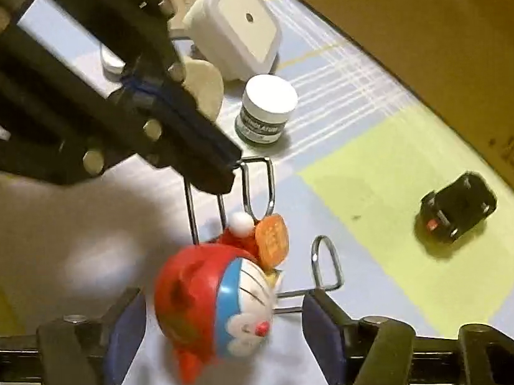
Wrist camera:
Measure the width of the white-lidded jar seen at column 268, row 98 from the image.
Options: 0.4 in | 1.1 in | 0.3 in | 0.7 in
1.1 in
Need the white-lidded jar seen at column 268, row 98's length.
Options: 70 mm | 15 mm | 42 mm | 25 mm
42 mm
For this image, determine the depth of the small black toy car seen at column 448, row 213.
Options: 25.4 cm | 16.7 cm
25.4 cm
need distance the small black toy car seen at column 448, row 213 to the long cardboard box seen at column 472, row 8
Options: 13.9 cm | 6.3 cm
13.9 cm
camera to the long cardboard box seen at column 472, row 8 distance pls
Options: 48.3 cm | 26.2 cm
26.2 cm
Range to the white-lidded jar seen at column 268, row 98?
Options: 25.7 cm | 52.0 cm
25.7 cm
